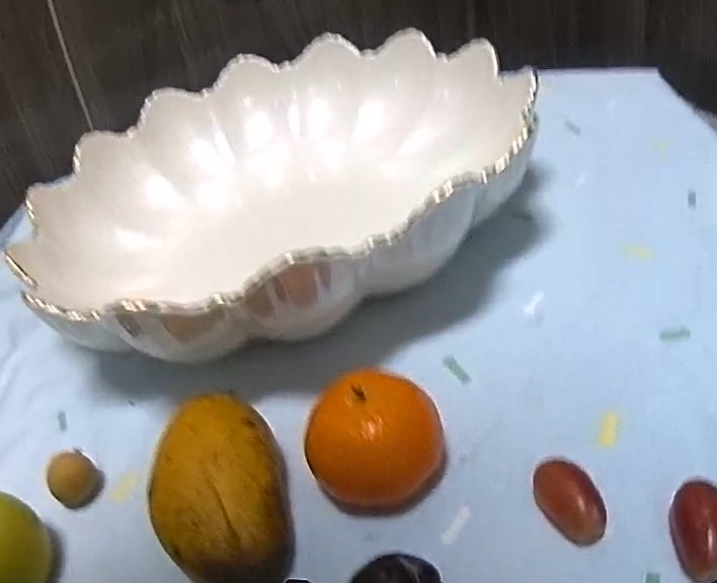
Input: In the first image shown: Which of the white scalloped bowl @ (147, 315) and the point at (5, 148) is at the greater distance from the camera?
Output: The point at (5, 148).
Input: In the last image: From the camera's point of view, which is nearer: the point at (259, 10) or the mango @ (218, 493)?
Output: The mango @ (218, 493).
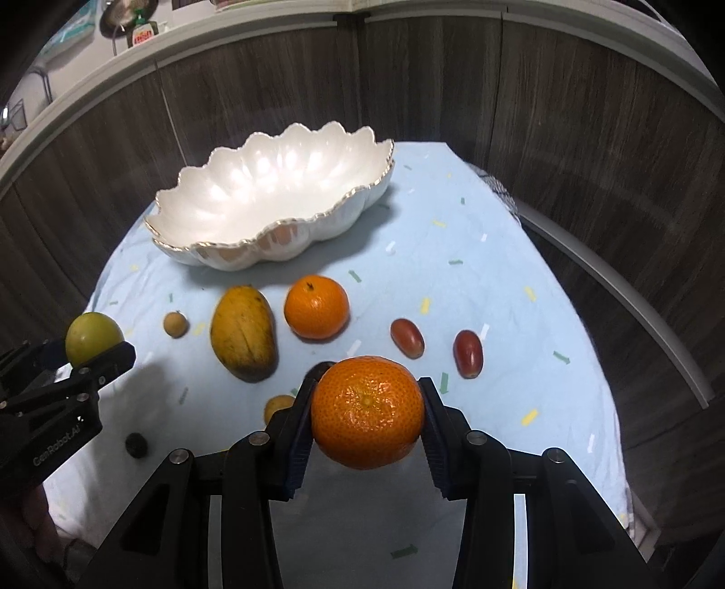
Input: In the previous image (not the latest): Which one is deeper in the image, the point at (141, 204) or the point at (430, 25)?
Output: The point at (430, 25).
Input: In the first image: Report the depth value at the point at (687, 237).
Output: 27.3 cm.
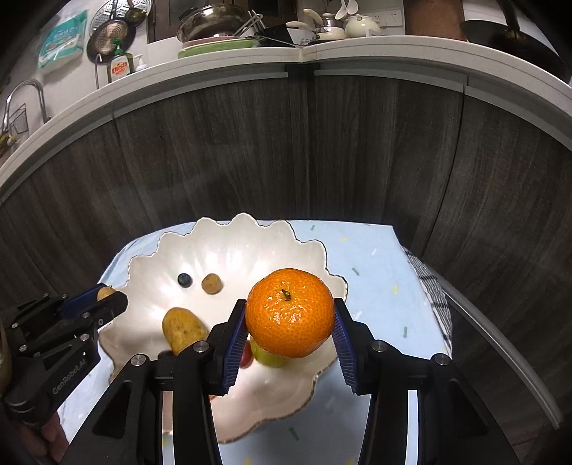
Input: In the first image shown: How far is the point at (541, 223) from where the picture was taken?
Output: 30.8 cm.
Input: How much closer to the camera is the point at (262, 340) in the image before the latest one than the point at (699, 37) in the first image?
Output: 24.6 cm.
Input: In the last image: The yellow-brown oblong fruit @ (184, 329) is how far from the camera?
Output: 20.5 cm.
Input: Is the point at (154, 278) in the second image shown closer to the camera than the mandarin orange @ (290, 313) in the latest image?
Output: No.
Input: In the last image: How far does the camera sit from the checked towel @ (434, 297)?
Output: 25.3 cm.
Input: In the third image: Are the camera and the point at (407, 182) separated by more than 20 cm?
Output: Yes.
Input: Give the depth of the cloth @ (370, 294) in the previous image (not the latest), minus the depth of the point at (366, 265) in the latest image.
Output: -8.5 cm.
